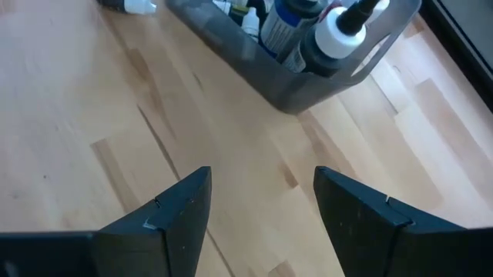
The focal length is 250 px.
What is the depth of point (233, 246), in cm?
19.2
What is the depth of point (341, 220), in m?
0.09
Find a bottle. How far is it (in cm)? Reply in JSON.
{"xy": [334, 38], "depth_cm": 14.8}
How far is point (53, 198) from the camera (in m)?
0.17
